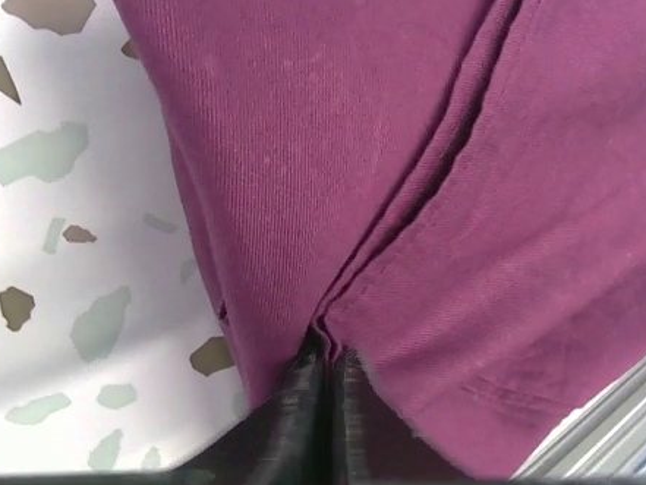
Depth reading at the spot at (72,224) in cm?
16.5
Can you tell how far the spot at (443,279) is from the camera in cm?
20.6
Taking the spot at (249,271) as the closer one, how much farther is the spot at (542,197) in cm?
7.1
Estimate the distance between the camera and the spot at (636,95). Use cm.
23.6
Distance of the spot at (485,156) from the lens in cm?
20.8
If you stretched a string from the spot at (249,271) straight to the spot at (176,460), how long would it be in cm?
8.8
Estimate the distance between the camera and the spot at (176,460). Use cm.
20.0
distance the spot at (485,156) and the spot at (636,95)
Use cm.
8.6
